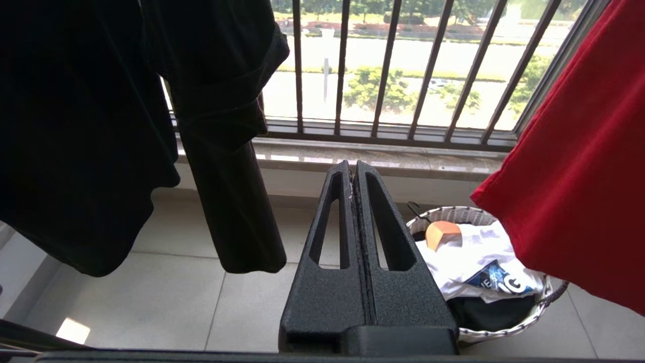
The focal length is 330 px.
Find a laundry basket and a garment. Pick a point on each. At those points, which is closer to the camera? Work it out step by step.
Laundry basket: at (457, 215), depth ≈ 95.4 cm
Garment: at (475, 267), depth ≈ 79.2 cm
Comparison: 79.2 < 95.4
Closer: garment
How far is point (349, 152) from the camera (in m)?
1.24
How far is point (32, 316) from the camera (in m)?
1.00
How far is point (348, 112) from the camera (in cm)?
123.2
